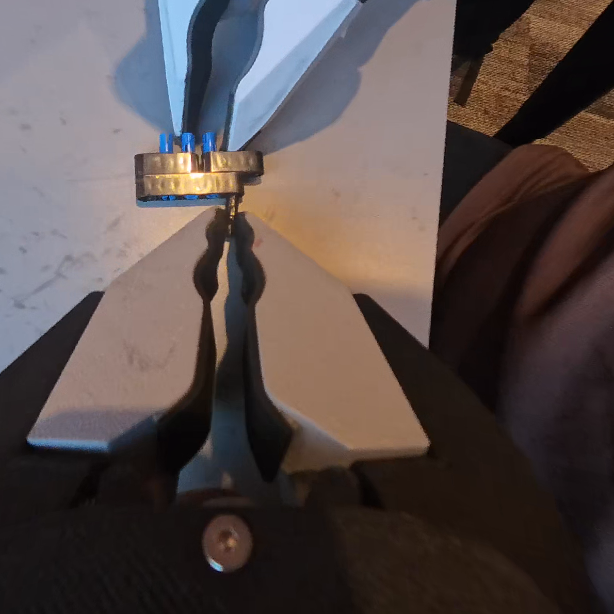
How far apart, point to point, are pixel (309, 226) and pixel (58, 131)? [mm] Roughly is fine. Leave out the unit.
101
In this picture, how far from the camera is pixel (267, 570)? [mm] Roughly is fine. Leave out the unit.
52
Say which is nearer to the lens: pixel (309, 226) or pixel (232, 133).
pixel (232, 133)
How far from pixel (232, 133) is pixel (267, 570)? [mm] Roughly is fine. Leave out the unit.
124
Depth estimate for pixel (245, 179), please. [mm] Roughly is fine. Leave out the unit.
150
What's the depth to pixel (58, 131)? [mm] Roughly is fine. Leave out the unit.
132
